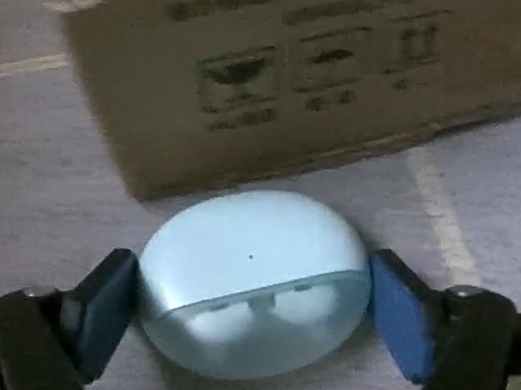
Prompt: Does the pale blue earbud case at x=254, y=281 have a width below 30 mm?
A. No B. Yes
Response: A. No

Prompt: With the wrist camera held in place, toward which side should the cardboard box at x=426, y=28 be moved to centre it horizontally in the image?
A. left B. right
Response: A. left

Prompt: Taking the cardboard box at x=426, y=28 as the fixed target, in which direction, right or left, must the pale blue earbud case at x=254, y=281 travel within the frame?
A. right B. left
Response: A. right

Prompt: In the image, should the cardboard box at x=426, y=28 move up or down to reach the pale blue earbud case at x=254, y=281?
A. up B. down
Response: B. down

